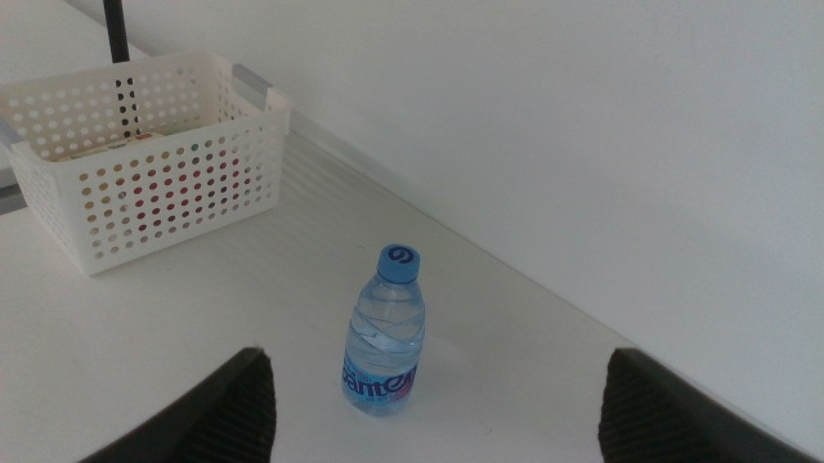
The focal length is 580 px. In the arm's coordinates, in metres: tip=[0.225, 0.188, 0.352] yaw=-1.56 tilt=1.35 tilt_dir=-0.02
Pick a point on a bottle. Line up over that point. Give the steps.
Bottle: at (383, 340)
Going straight down, the gripper lands: below the image
Error right in the image: about 0.004 m
Error up in the image: about 0.249 m
Image right, in the arm's axes = (cos(yaw), sin(yaw)) = (cos(-1.56), sin(-1.56)) = (0.011, -1.000)
Image up, in the arm's axes = (-sin(yaw), cos(yaw)) = (1.000, 0.011)
Move = error right * image right + error up * image up = 0.004 * (0.011, -1.000) + 0.249 * (1.000, 0.011) = (0.249, -0.001) m
Goal = tip + move = (0.225, 0.188) + (0.249, -0.001) = (0.474, 0.187) m
Distance to move = sqrt(0.249^2 + (-0.001)^2) = 0.249 m
Already lined up (within 0.02 m)? 0.249 >= 0.02, so no
